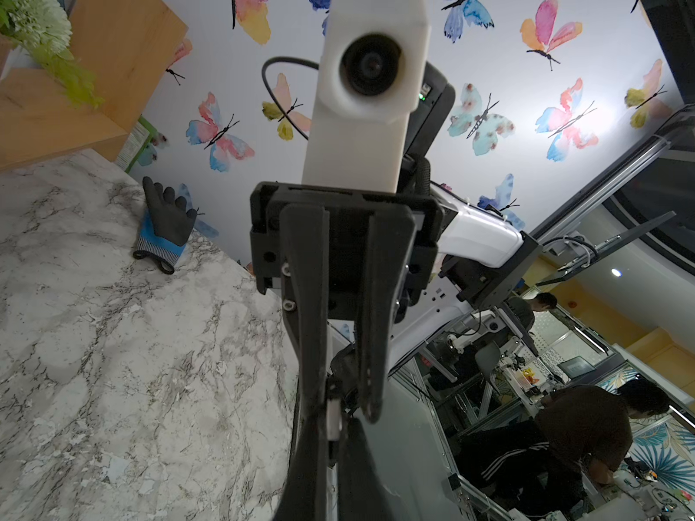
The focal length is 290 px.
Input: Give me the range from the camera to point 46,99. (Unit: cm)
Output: 45.3 centimetres
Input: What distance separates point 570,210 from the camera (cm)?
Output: 75.9 centimetres
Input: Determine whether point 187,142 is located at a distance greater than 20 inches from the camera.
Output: Yes
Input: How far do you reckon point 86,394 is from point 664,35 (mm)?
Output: 1152 millimetres
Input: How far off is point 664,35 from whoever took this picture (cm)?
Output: 65.4 centimetres
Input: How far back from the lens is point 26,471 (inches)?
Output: 9.1 inches
